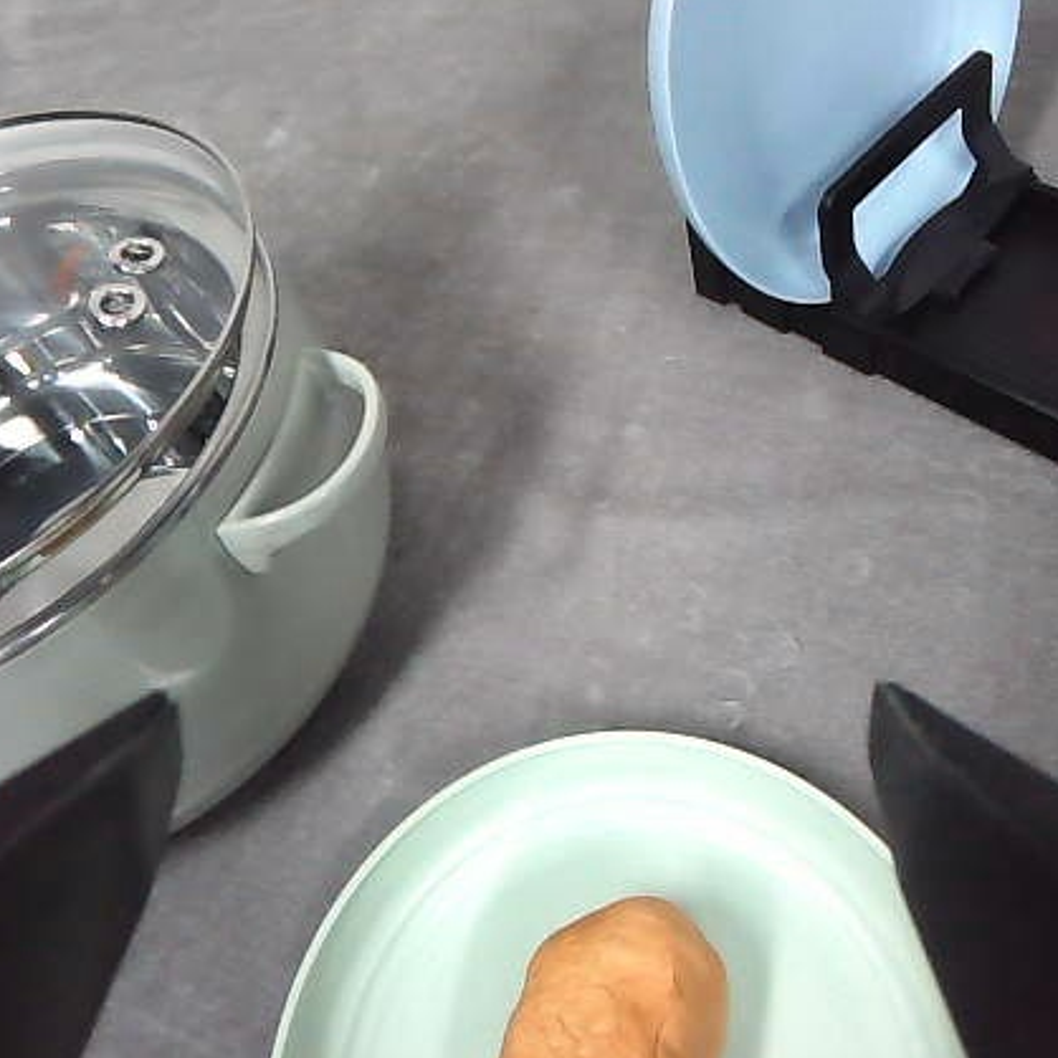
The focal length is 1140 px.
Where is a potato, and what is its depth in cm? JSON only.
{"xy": [626, 988], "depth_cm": 29.3}
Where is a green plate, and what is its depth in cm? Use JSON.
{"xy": [454, 909], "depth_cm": 36.4}
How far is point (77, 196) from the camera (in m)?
0.43
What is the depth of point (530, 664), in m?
0.42
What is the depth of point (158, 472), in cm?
32.5
